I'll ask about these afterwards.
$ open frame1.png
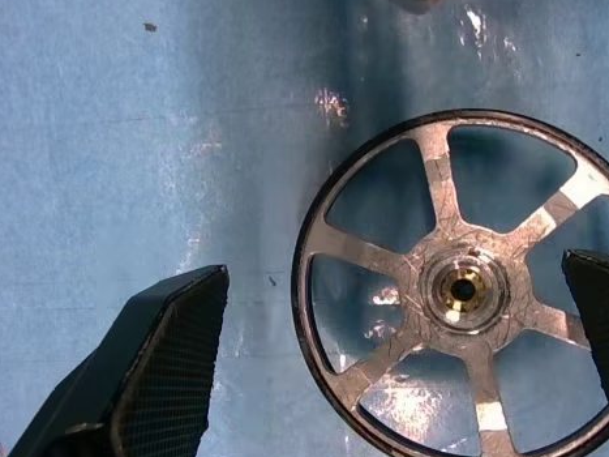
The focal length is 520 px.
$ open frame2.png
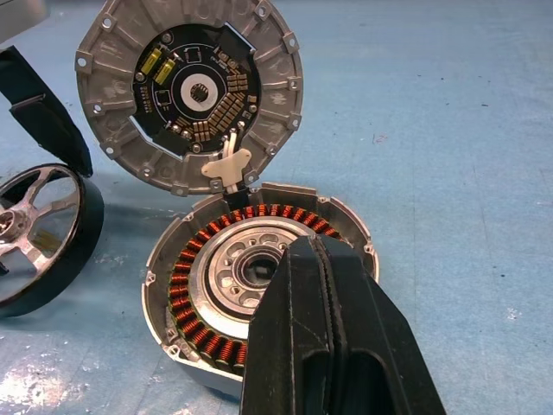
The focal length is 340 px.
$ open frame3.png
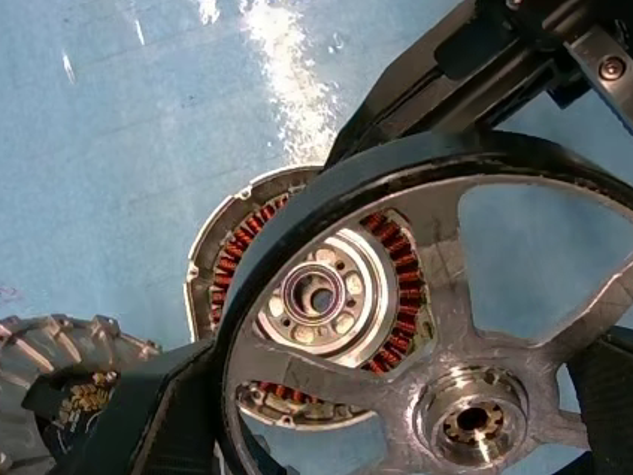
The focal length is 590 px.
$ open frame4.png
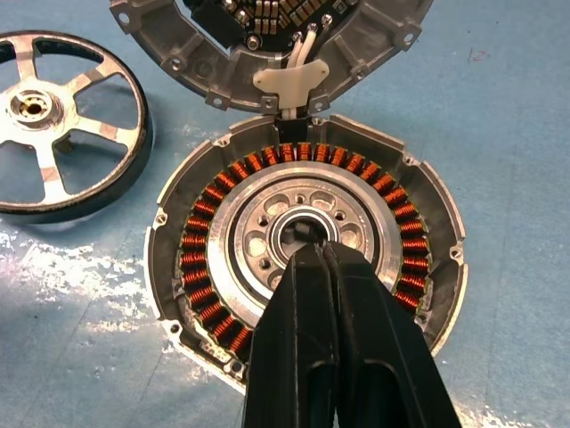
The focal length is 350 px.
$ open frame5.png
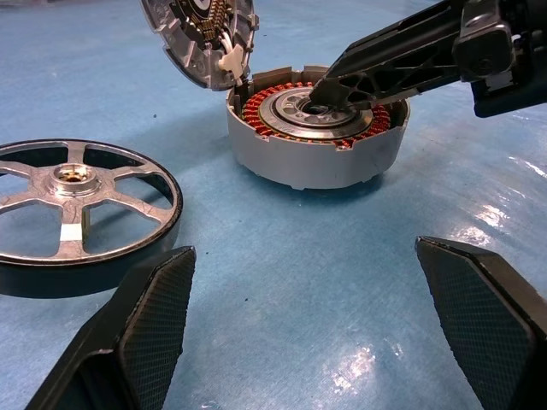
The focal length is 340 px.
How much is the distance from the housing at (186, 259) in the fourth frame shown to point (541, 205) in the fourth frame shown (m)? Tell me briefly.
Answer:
Somewhere around 0.149 m.
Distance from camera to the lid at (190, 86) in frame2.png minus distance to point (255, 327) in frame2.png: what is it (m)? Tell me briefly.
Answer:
The lid at (190, 86) in frame2.png is farther by 0.083 m.
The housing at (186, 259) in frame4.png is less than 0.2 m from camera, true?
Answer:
yes
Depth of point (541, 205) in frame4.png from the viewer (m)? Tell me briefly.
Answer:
Approximately 0.150 m.
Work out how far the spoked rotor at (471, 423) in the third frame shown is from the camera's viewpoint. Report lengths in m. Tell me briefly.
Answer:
Roughly 0.095 m from the viewpoint.
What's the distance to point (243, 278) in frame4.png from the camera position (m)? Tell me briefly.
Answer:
I'd say 0.114 m.
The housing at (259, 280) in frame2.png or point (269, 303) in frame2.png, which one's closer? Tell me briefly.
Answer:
Point (269, 303) in frame2.png, by the look of it.
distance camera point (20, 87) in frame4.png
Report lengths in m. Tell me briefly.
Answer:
Estimated at 0.138 m.
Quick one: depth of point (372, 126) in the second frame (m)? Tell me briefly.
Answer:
Roughly 0.257 m from the viewpoint.
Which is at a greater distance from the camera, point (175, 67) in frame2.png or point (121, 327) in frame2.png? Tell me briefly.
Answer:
The more distant is point (121, 327) in frame2.png.
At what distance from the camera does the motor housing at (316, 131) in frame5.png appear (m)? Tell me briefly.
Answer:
It's roughly 0.161 m from the lens.
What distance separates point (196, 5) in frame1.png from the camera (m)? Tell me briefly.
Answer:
It's roughly 0.139 m from the lens.
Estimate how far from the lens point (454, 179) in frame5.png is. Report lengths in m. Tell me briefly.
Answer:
I'd say 0.189 m.
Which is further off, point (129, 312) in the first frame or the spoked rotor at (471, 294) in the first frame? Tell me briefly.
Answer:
The more distant is the spoked rotor at (471, 294) in the first frame.
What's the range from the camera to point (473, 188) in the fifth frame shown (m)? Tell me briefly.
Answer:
It's about 0.184 m away.
